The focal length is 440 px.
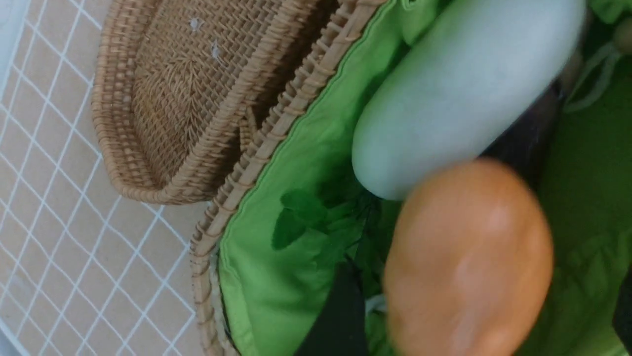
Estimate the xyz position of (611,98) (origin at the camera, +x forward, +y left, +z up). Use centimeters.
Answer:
(19.7, -12.9, 3.8)

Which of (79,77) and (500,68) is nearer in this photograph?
(500,68)

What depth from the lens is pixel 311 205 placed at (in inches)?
9.36

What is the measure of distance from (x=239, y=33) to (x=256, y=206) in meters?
0.105

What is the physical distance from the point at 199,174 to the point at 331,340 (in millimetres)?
165

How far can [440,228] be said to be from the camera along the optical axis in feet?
0.543

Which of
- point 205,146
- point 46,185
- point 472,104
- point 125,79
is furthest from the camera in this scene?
point 46,185

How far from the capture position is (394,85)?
0.655ft

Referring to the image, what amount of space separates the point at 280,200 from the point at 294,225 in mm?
24

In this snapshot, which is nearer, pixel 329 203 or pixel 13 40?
pixel 329 203

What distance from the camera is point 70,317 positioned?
1.636 feet

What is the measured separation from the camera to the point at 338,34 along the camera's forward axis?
0.163 metres

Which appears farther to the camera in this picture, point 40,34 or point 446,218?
point 40,34

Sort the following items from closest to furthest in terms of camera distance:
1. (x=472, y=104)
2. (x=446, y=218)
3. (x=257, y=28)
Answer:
(x=446, y=218) < (x=472, y=104) < (x=257, y=28)

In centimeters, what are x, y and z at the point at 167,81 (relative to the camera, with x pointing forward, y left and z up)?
(30.0, 10.1, 6.8)

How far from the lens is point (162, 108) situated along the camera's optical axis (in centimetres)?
30.1

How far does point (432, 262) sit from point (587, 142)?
10.0cm

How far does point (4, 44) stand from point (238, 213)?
39.0 centimetres

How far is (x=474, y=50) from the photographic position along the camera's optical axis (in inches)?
7.19

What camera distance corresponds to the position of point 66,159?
1.459 feet

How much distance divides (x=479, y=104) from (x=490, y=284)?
0.075 meters

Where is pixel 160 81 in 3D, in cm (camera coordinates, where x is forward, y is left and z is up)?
(30.7, 10.9, 7.0)

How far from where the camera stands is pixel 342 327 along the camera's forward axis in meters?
0.082
